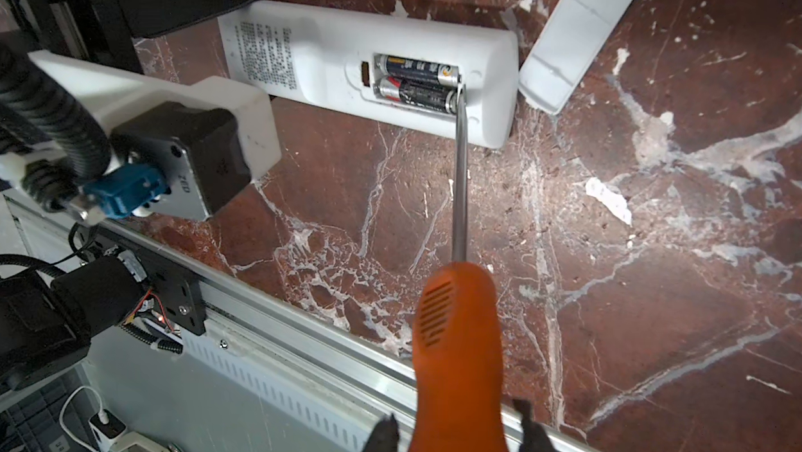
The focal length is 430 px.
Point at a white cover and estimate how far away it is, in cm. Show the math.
Pixel: (579, 29)
Endpoints: (551, 15), (602, 46)
Apparent size = sqrt((602 - 551)**2 + (46 - 15)**2) = 60 px
Real size ~ 2.5 cm
Distance = focal length * real size / apparent size = 430 * 2.5 / 60 = 17.9 cm
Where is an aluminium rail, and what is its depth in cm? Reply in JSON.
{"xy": [319, 338], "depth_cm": 35.6}
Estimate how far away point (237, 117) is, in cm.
15.6
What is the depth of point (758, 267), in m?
0.18
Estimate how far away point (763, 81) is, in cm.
15.9
